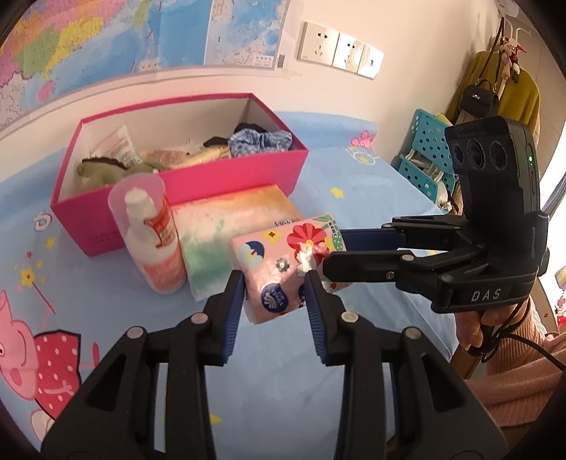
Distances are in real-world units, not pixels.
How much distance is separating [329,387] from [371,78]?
0.624 meters

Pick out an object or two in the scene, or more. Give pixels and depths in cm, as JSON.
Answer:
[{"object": "small pink tissue pack", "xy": [279, 262], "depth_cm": 12.2}, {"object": "teal basket", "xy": [428, 141], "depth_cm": 63.0}, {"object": "green plush", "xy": [102, 170], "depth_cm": 18.0}, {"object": "larger pastel tissue pack", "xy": [226, 219], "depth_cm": 19.3}, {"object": "blue cartoon bedsheet", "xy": [353, 170], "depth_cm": 41.4}, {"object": "blue checked cloth", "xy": [258, 139], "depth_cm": 26.1}]

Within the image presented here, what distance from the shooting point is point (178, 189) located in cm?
18.9

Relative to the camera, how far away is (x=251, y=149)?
24.4 centimetres

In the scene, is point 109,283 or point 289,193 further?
point 289,193

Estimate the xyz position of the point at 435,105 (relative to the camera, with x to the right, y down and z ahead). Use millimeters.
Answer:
(695, -504, 646)

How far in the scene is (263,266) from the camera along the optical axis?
0.118 metres

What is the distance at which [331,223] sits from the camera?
143mm

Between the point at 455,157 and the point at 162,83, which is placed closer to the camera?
the point at 455,157

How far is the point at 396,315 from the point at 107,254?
0.349 meters

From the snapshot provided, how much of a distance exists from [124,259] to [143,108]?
21.3 centimetres

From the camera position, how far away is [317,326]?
0.081 meters

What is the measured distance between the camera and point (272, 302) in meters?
0.114

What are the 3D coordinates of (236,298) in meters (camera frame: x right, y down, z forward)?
(-0.018, 0.035, 0.095)

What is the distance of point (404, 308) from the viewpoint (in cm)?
22.1

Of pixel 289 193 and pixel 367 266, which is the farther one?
pixel 289 193

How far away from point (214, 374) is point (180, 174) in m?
0.178

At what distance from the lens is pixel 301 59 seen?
1.089 feet
